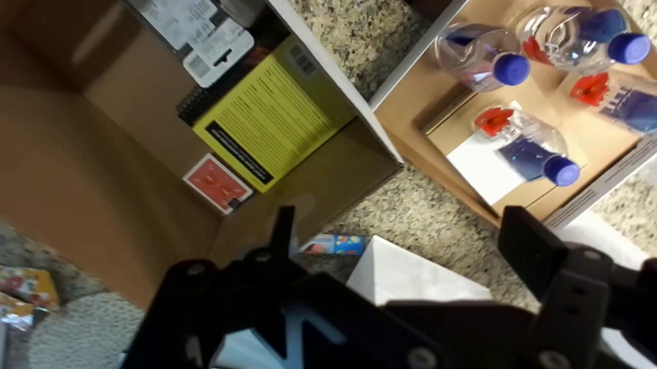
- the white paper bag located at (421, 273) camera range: 62.3 cm
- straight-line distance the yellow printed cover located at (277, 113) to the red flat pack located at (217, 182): 15.2 cm
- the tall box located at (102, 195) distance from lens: 45.3 cm
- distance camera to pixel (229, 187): 58.9 cm
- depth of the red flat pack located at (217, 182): 58.4 cm
